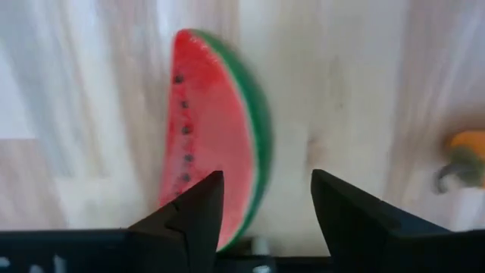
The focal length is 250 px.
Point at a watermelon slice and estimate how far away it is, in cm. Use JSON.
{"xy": [217, 139], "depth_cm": 14.5}
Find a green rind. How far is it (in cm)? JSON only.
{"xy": [248, 87], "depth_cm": 14.3}
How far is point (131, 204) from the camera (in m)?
0.18
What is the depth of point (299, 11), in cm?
13.1
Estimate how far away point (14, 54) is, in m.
0.14
